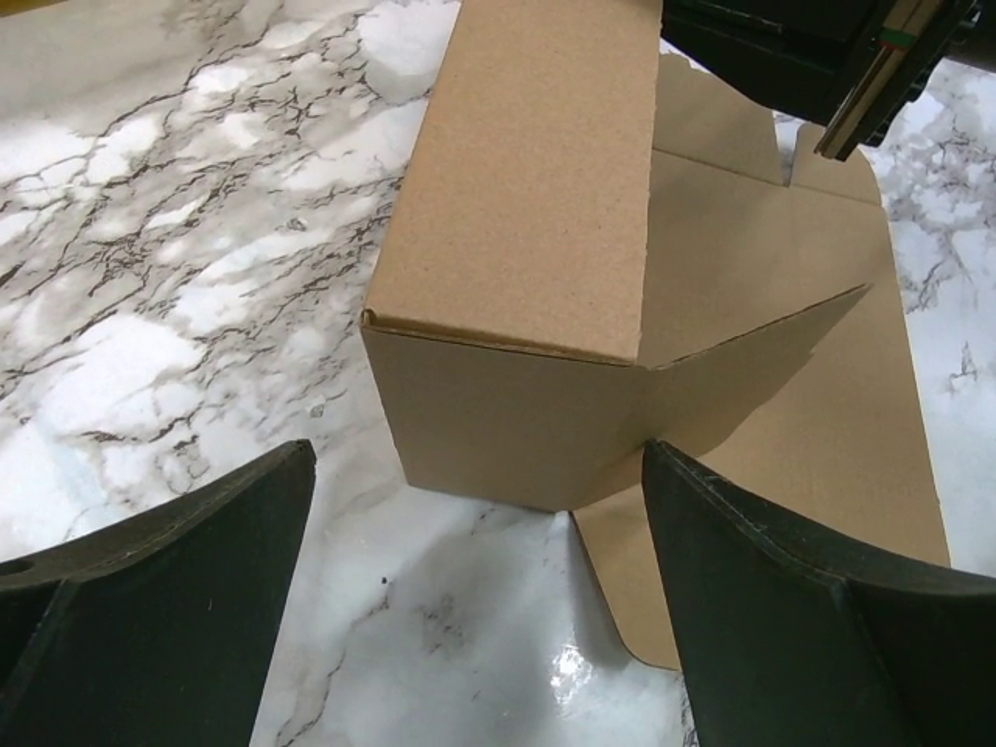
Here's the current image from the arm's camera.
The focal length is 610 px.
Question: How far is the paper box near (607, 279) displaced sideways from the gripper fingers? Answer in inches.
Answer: right by 1.0in

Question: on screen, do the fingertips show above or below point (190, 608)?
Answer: above

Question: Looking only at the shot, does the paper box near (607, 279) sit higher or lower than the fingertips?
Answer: higher

